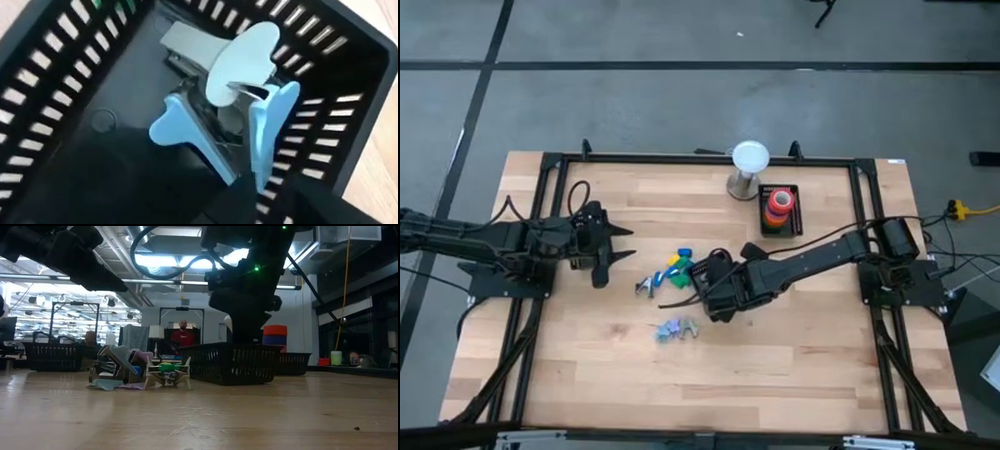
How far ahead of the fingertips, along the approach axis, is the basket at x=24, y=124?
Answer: 0.4 in
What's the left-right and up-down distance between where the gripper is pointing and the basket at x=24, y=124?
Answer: Left: 3.4 in, up: 0.8 in
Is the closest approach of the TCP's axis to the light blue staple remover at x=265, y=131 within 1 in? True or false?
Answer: True
